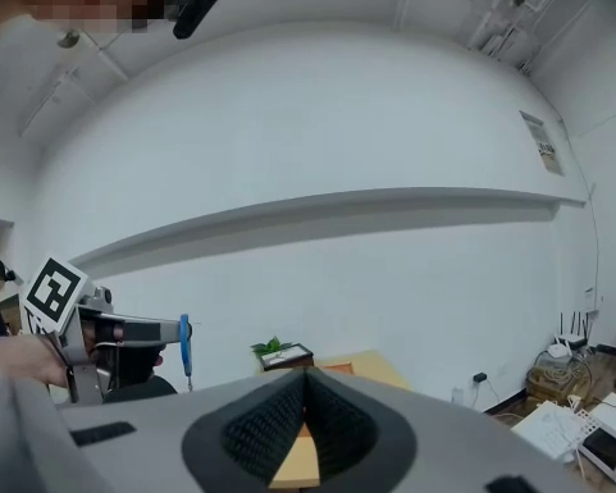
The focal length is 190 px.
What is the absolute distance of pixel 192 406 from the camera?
51mm

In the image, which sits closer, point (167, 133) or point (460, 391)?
point (460, 391)

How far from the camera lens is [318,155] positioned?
0.871 m

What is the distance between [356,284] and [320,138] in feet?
2.403

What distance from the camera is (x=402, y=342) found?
0.882 meters

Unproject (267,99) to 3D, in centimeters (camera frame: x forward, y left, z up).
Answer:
(93.9, 21.7, 81.3)

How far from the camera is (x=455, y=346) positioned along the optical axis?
871 millimetres

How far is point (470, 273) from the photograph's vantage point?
938 mm

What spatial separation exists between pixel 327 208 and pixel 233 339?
85.0cm

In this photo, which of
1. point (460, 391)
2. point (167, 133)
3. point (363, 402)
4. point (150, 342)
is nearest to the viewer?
point (363, 402)

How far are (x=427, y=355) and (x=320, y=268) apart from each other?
775 millimetres

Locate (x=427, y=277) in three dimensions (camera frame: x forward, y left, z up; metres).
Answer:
(0.937, -0.642, -0.151)

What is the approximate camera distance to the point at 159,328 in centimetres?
17.2

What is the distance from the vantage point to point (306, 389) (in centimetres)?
9.1

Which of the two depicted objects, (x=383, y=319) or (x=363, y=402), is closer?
(x=363, y=402)

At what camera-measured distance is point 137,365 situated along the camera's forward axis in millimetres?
163

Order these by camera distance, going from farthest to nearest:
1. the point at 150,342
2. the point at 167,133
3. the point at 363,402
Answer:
the point at 167,133 → the point at 150,342 → the point at 363,402

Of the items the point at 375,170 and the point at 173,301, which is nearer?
the point at 375,170

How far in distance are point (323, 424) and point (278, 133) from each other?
1.055 metres

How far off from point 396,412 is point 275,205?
891 millimetres

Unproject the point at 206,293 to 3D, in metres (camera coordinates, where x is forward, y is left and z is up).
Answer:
(0.942, 0.545, -0.244)

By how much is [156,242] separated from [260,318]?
78.7cm

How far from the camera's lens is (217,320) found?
91.8 cm
